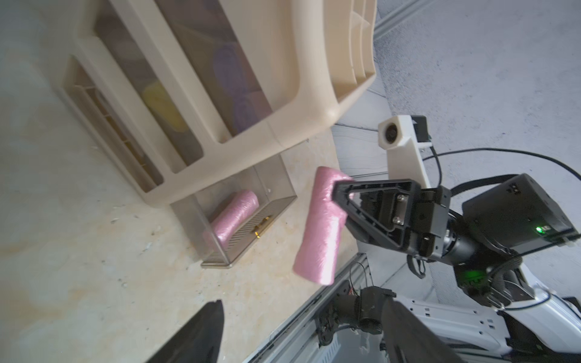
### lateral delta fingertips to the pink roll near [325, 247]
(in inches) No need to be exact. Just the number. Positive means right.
1

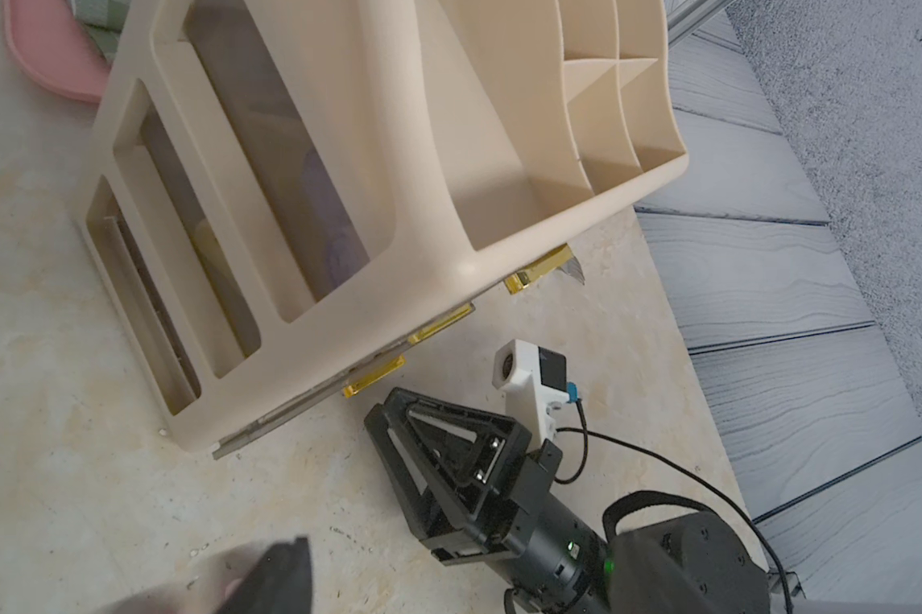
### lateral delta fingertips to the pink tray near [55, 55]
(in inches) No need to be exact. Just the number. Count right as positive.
-10

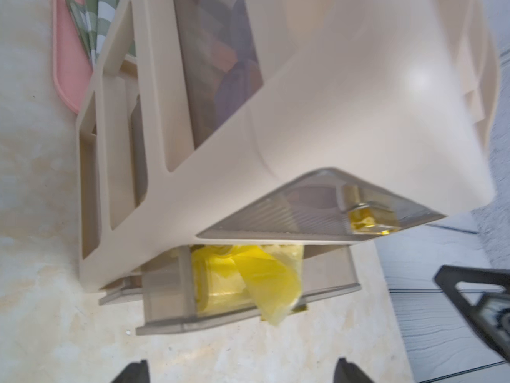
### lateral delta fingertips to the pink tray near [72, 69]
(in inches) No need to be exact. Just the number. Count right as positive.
-6

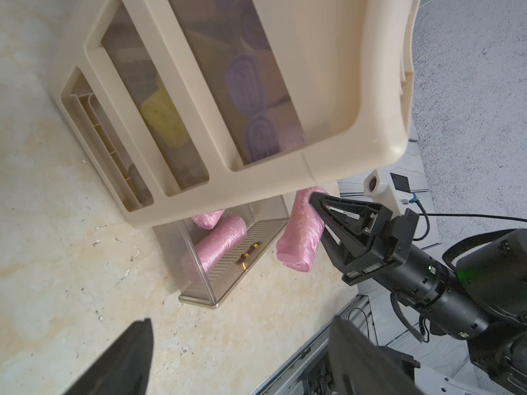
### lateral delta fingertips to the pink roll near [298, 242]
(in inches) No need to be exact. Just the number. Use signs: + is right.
3

